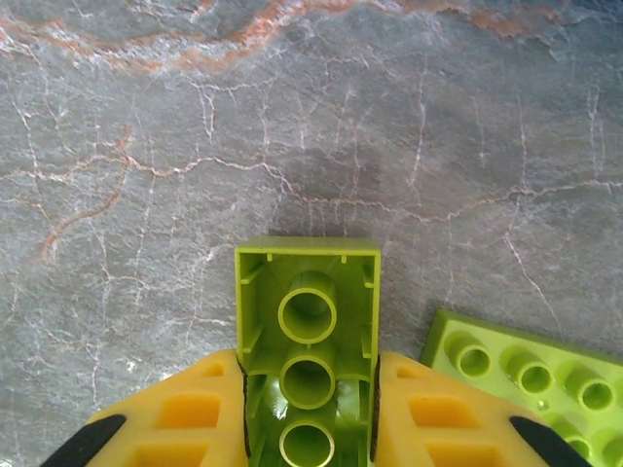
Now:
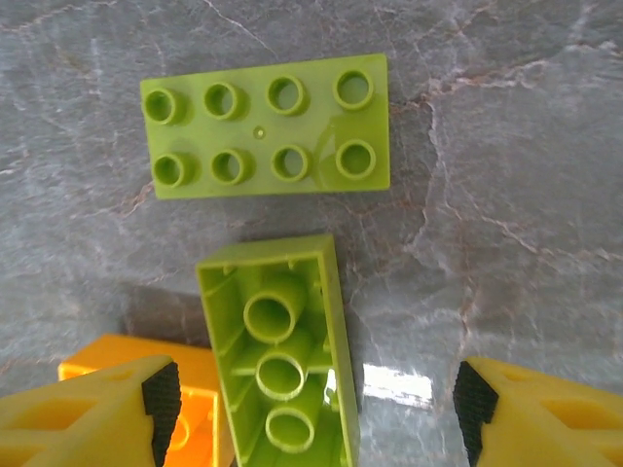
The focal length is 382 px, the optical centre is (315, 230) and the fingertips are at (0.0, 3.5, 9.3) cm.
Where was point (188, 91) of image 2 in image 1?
[479, 339]
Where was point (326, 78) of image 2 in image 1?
out of view
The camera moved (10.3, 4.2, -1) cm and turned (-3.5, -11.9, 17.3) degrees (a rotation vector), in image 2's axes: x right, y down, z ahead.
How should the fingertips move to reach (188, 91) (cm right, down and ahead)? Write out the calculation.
Same point in image 1: (479, 339)
Lens distortion: small
Without the rotation = (479, 339) rotated by (3.5, 11.9, -17.3) degrees = (606, 254)
Parallax in x = 606 - 188 = 418 px
Pixels from centre = 606 - 315 = 291 px
Depth = (focal length · move right - pixels from centre · move ahead) / parallax = (382 · 10.3 - 291 · (-1)) / 418 = (3934.6 - (-291)) / 418 = 4225.6 / 418 = 10.1 cm
Right of the camera = (x - centre x) · depth / focal length = (188 - 315) · 10.1 / 382 = -3.4 cm
Down from the camera = (y - centre y) · depth / focal length = (91 - 230) · 10.1 / 382 = -3.7 cm
From the fingertips = (right, down, depth) - fingertips = (-3.4, -3.7, 10.1) - (0.0, 3.5, 9.3) = (-3.4, -7.2, 0.8) cm
Between the fingers? no
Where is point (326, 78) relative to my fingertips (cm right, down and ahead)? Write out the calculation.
Same point in image 1: out of view, so can't triangulate
Depth ≈ 9.1 cm
Right of the camera = (x - centre x) · depth / focal length = (326 - 315) · 9.1 / 382 = 0.3 cm
Down from the camera = (y - centre y) · depth / focal length = (78 - 230) · 9.1 / 382 = -3.6 cm
From the fingertips = (right, down, depth) - fingertips = (0.3, -3.6, 9.1) - (0.0, 3.5, 9.3) = (0.3, -7.1, -0.2) cm
Between the fingers? no
